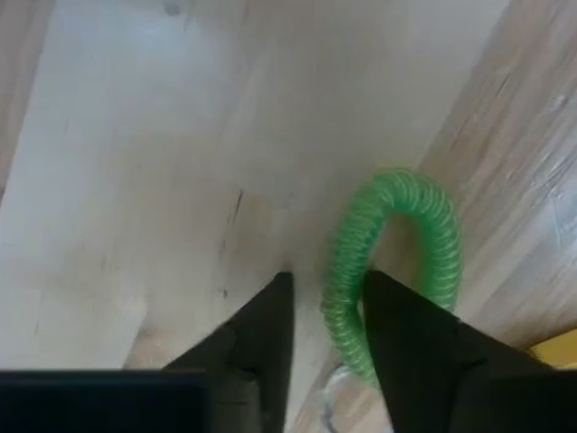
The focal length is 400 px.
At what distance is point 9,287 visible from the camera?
0.355 ft

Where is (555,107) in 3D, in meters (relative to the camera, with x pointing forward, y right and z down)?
(0.091, 0.063, -0.026)

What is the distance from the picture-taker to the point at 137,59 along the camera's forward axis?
8.8 cm

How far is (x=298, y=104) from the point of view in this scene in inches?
3.59

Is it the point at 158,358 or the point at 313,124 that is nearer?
the point at 313,124

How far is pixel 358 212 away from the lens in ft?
0.323

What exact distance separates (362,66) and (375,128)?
0.046 ft

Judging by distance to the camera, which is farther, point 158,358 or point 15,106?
point 158,358

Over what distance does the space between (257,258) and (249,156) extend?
0.027 meters

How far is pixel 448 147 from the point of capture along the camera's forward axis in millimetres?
95

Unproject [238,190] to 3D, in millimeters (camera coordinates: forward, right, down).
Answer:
(99, -12, -6)

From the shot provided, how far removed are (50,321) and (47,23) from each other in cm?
7.7

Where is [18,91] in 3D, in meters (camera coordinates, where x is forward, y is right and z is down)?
(0.091, -0.061, -0.028)

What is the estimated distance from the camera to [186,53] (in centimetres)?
8.8

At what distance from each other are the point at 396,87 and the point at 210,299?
0.072 metres

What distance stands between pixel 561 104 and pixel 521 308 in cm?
5.6

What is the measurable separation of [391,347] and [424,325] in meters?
0.013

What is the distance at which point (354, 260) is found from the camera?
0.327ft

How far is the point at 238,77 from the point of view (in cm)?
8.9

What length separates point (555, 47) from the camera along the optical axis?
8.7cm
